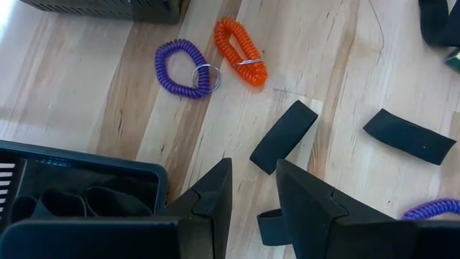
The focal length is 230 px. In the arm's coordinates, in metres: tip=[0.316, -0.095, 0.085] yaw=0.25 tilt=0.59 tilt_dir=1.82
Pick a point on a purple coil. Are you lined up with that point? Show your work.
Purple coil: pixel (173, 47)
Where the gripper would land: (244, 178)
Gap right in the picture ≈ -0.058 m
Gap up in the picture ≈ 0.107 m
Picture right, in the arm's axes = (cos(yaw), sin(yaw)) = (cos(0.25), sin(0.25)) = (0.969, 0.247)
Picture up, in the arm's axes = (-sin(yaw), cos(yaw)) = (-0.247, 0.969)
Move = gap right × picture right + gap up × picture up = -0.058 × (0.969, 0.247) + 0.107 × (-0.247, 0.969) = (-0.083, 0.089) m
Goal = tip + move = (0.316, -0.095) + (-0.083, 0.089) = (0.233, -0.006) m
Distance to move = √((-0.083)² + 0.089²) = 0.122 m
Lined up (within 0.02 m)? 0.122 ≥ 0.02, so no
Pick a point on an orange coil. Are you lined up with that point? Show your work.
Orange coil: pixel (253, 72)
Where the gripper would land: (244, 178)
Gap right in the picture ≈ 0.007 m
Gap up in the picture ≈ 0.080 m
Picture right, in the arm's axes = (cos(yaw), sin(yaw)) = (cos(0.25), sin(0.25)) = (0.969, 0.247)
Picture up, in the arm's axes = (-sin(yaw), cos(yaw)) = (-0.247, 0.969)
Move = gap right × picture right + gap up × picture up = 0.007 × (0.969, 0.247) + 0.080 × (-0.247, 0.969) = (-0.013, 0.079) m
Goal = tip + move = (0.316, -0.095) + (-0.013, 0.079) = (0.303, -0.016) m
Distance to move = √((-0.013)² + 0.079²) = 0.080 m
Lined up (within 0.02 m)? 0.080 ≥ 0.02, so no
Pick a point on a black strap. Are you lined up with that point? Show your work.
Black strap: pixel (440, 24)
Where the gripper would land: (244, 178)
Gap right in the picture ≈ 0.146 m
Gap up in the picture ≈ 0.111 m
Picture right, in the arm's axes = (cos(yaw), sin(yaw)) = (cos(0.25), sin(0.25)) = (0.969, 0.247)
Picture up, in the arm's axes = (-sin(yaw), cos(yaw)) = (-0.247, 0.969)
Move = gap right × picture right + gap up × picture up = 0.146 × (0.969, 0.247) + 0.111 × (-0.247, 0.969) = (0.114, 0.144) m
Goal = tip + move = (0.316, -0.095) + (0.114, 0.144) = (0.430, 0.049) m
Distance to move = √(0.114² + 0.144²) = 0.184 m
Lined up (within 0.02 m)? 0.184 ≥ 0.02, so no
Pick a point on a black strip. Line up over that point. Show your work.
Black strip: pixel (417, 140)
Where the gripper would land: (244, 178)
Gap right in the picture ≈ 0.118 m
Gap up in the picture ≈ 0.025 m
Picture right, in the arm's axes = (cos(yaw), sin(yaw)) = (cos(0.25), sin(0.25)) = (0.969, 0.247)
Picture up, in the arm's axes = (-sin(yaw), cos(yaw)) = (-0.247, 0.969)
Move = gap right × picture right + gap up × picture up = 0.118 × (0.969, 0.247) + 0.025 × (-0.247, 0.969) = (0.108, 0.053) m
Goal = tip + move = (0.316, -0.095) + (0.108, 0.053) = (0.424, -0.042) m
Distance to move = √(0.108² + 0.053²) = 0.120 m
Lined up before moving (within 0.02 m)? 0.120 ≥ 0.02, so no
